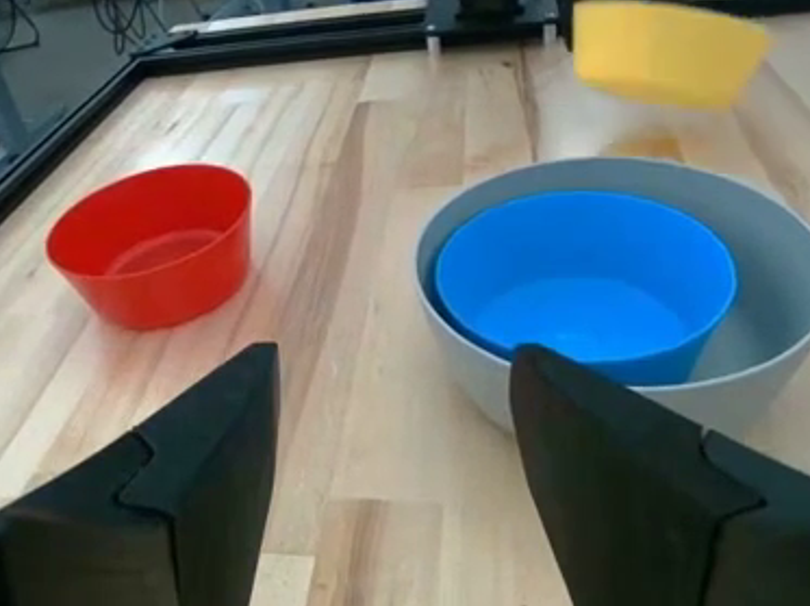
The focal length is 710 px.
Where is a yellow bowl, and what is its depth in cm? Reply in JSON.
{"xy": [669, 55], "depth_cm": 41.5}
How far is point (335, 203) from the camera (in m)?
0.46
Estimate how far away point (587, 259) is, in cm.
34.7
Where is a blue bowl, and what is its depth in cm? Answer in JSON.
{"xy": [578, 272], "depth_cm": 34.9}
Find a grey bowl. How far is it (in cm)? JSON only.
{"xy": [761, 339], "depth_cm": 28.8}
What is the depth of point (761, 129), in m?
0.45
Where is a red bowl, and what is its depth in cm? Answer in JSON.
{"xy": [148, 240], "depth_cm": 44.6}
